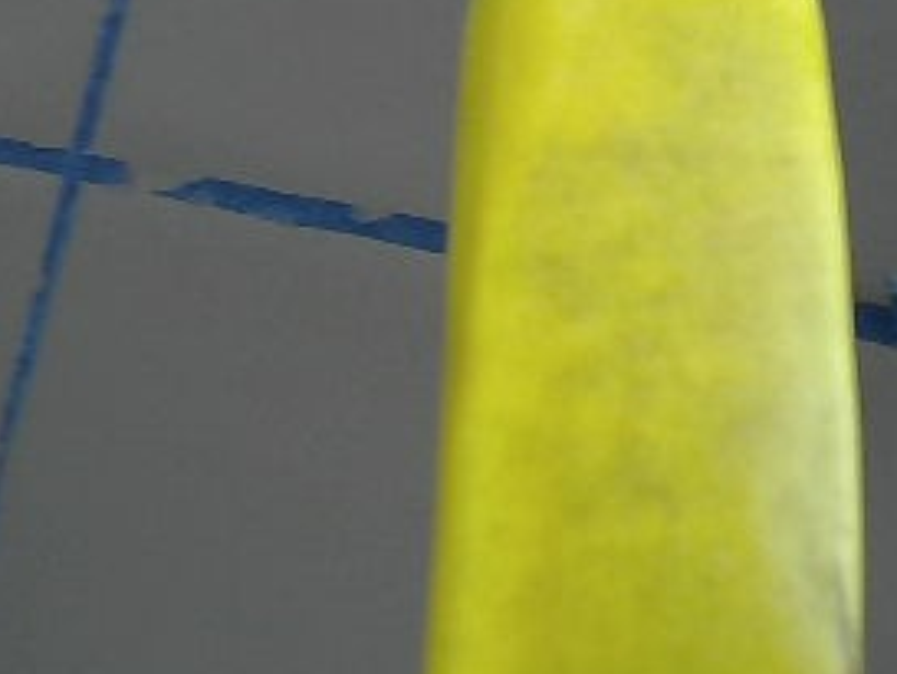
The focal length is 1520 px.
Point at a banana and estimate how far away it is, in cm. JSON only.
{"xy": [642, 629], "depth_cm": 11.5}
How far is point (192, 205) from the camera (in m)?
0.53
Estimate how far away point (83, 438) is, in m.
0.53
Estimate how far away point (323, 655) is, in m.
0.47
